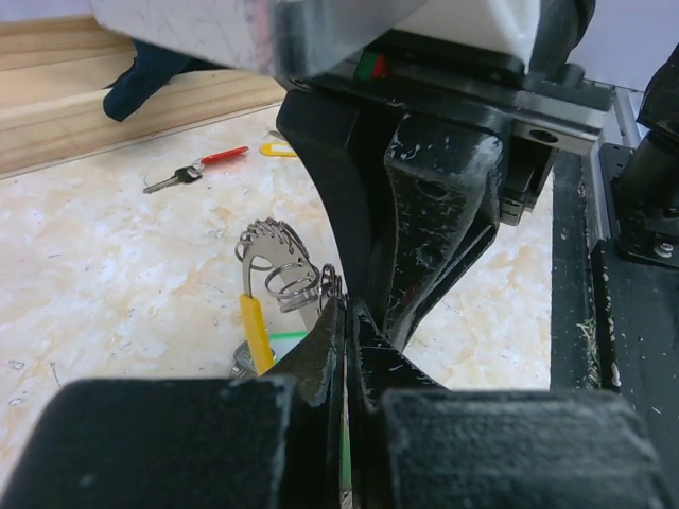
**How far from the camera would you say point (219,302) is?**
0.29 meters

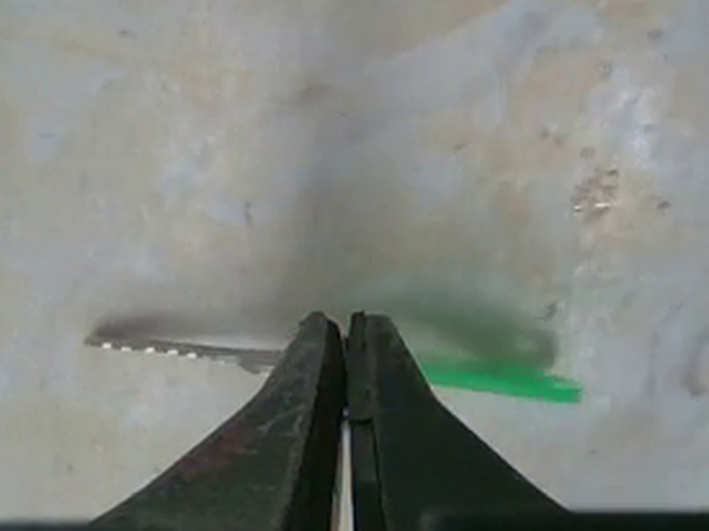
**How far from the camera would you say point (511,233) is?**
0.18 meters

